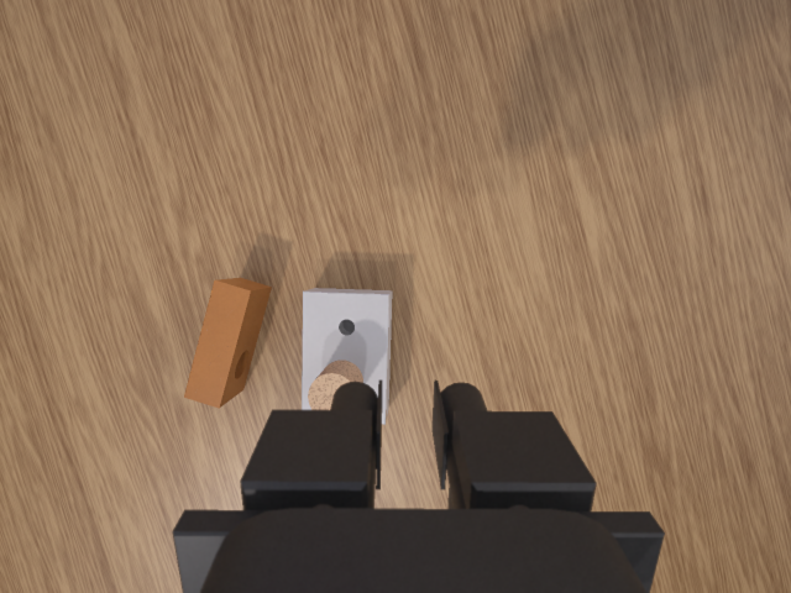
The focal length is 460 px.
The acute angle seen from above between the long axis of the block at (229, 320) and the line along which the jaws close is 74°.
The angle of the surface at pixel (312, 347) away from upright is 90°.
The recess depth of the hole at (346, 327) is 0.013 meters.
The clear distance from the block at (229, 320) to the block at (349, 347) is 0.026 meters.
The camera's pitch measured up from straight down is 5°.
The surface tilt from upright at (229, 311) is 90°.
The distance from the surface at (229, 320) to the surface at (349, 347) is 0.064 meters.
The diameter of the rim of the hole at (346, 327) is 0.009 meters.
